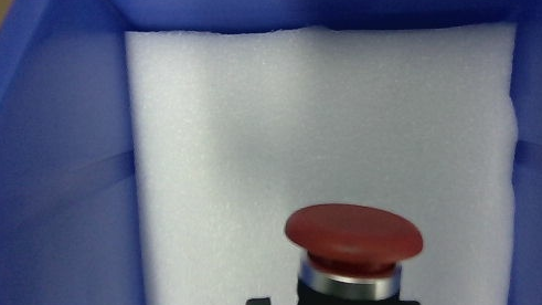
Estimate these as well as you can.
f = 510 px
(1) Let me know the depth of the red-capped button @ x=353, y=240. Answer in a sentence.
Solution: The red-capped button @ x=353, y=240 appears at a camera distance of 12.8 cm.
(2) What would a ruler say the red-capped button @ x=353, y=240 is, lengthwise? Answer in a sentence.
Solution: The actual length of the red-capped button @ x=353, y=240 is close to 3.5 cm.
